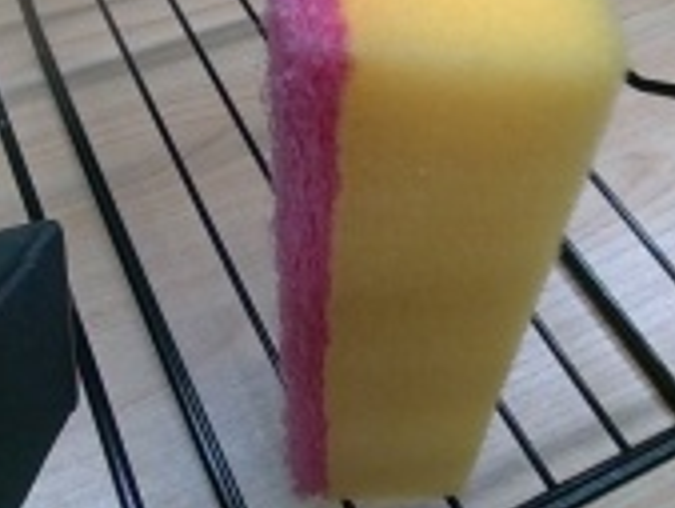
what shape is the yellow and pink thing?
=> it's a rectangular block with slightly rounded corners.
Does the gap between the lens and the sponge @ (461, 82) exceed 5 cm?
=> yes
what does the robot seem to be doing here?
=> handling a sponge on a wire rack
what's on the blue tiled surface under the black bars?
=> the surface under the bars isn't blue tile, it's light and looks like wood.
